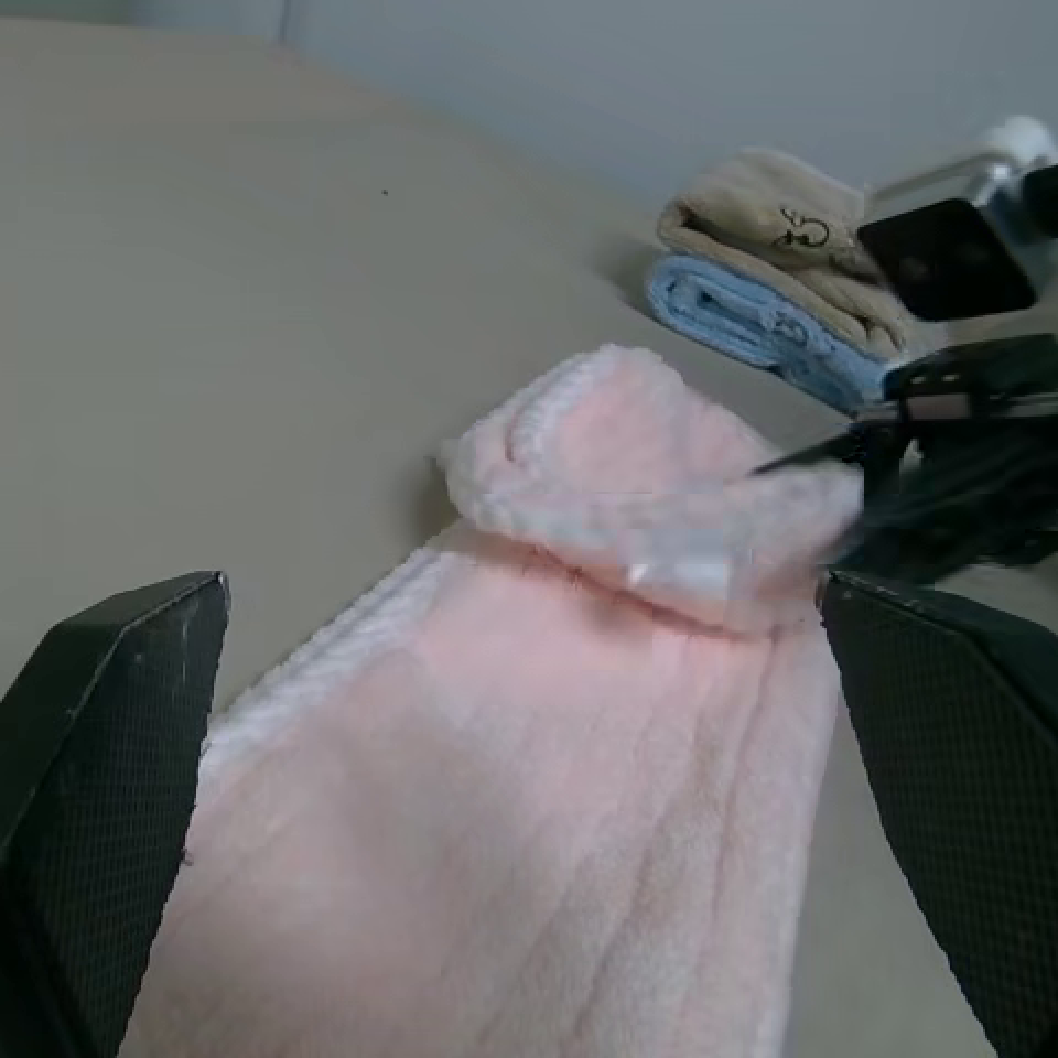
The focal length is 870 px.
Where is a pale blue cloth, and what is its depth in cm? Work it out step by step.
Pixel: (717, 307)
Edge pixels: (752, 362), (783, 299)
Span in the image = √((783 - 752)² + (362 - 299)²) = 70 px
Physical span ≈ 4.0 cm
Distance = focal length × physical span / span in the image = 870 × 4.0 / 70 = 49.7 cm
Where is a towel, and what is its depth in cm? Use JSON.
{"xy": [501, 821], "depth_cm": 17.4}
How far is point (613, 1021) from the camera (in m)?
0.148
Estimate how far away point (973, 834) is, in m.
0.073
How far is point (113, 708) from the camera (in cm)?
7.1
